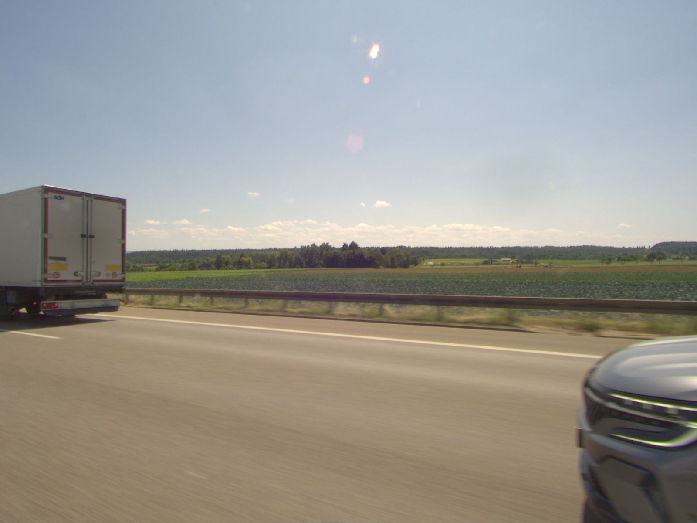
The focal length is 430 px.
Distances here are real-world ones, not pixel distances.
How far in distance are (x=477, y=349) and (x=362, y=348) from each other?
7.71 ft

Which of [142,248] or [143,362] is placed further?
[142,248]

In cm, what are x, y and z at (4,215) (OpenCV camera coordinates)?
(-1116, -145, 1342)

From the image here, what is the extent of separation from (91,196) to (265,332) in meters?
6.55

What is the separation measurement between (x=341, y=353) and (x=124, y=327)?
7.51 meters

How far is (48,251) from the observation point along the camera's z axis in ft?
39.3

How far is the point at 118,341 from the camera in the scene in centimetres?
954

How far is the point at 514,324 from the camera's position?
11.8 meters

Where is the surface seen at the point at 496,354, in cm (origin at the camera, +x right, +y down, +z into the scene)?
(285, 172, 835)

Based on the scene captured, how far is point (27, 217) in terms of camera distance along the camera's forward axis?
41.5 ft

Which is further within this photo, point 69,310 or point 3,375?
point 69,310

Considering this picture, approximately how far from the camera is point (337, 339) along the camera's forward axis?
10047 millimetres

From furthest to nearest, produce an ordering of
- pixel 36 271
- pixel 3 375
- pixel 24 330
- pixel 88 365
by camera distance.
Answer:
pixel 36 271 → pixel 24 330 → pixel 88 365 → pixel 3 375

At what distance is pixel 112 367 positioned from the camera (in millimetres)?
6840

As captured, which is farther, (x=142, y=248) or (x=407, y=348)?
(x=142, y=248)

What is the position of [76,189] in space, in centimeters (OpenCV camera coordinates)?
(-776, -196, 1189)

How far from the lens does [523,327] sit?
1176 centimetres

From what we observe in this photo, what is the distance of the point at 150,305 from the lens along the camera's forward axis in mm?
20169

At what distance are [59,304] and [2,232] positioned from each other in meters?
3.02

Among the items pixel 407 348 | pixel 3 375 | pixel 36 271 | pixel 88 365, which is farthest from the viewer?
pixel 36 271

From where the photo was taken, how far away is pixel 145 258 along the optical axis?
1382 centimetres

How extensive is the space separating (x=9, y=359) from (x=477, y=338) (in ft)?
31.8

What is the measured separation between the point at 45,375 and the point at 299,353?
420cm
